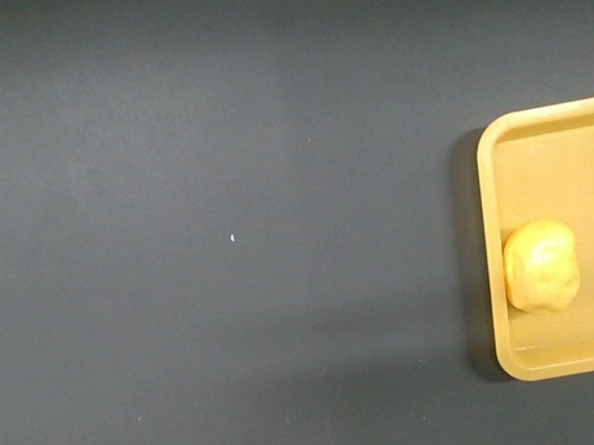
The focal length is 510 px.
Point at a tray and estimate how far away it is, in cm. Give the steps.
Location: (568, 163)
Endpoints: (563, 103), (563, 375)
Size in pixels = 375 - 103 = 272 px
Real size ≈ 26.4 cm
Depth = focal length · real size / size in pixels = 510 · 26.4 / 272 = 49.5 cm
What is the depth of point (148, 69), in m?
0.489
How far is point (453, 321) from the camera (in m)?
0.524
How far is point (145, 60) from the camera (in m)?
0.488
